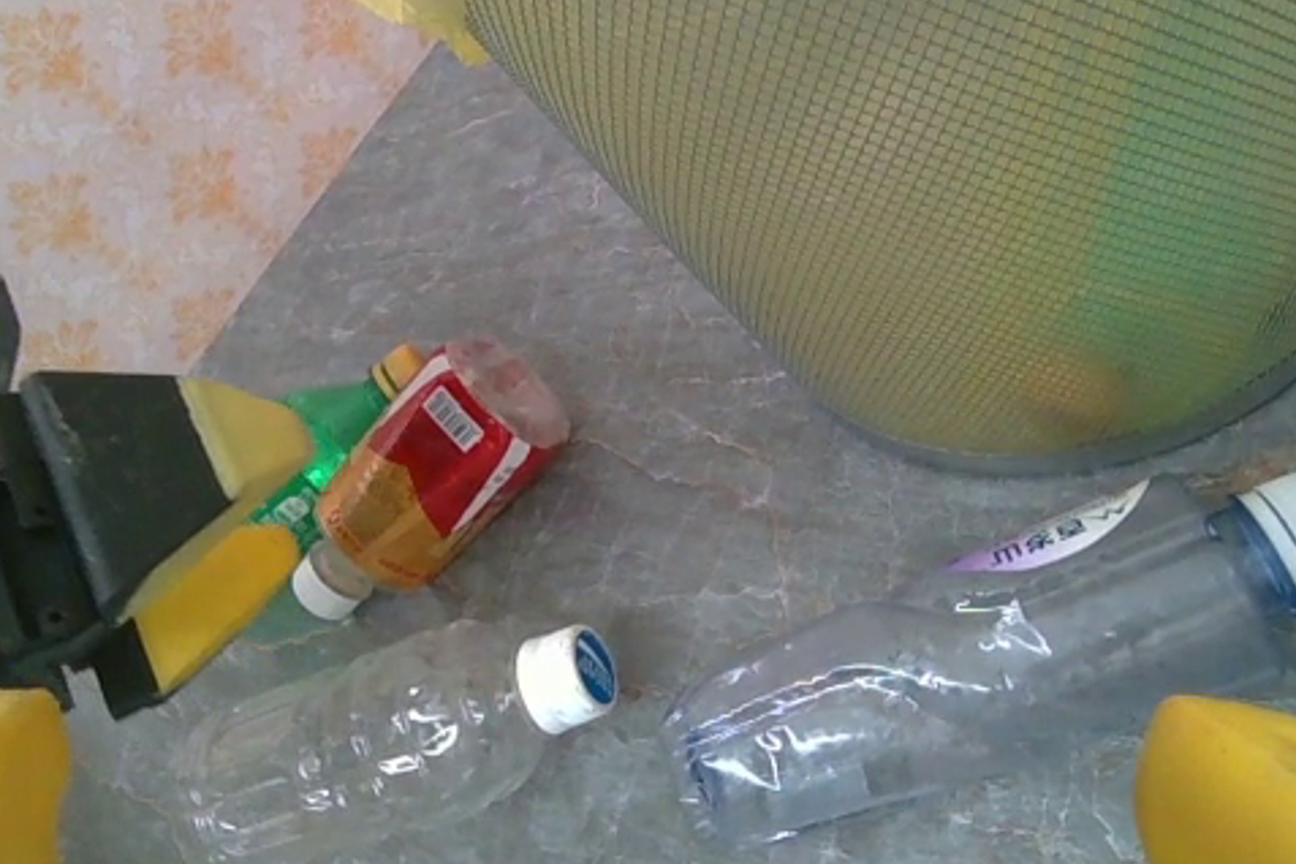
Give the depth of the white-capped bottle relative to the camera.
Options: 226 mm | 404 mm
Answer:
404 mm
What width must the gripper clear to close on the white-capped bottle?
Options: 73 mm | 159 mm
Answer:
73 mm
